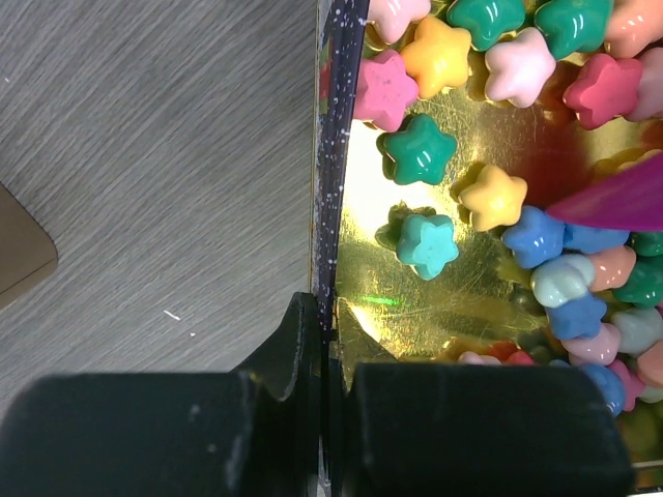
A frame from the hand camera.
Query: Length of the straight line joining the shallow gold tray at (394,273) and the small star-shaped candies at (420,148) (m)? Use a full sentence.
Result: The distance from the shallow gold tray at (394,273) to the small star-shaped candies at (420,148) is 0.053 m.
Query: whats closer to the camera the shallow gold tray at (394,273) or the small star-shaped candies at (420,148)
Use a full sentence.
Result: When the shallow gold tray at (394,273) and the small star-shaped candies at (420,148) are compared by distance to the camera, the closer is the small star-shaped candies.
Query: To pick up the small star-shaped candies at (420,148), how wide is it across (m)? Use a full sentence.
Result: The physical width of the small star-shaped candies at (420,148) comes out to 0.023 m.
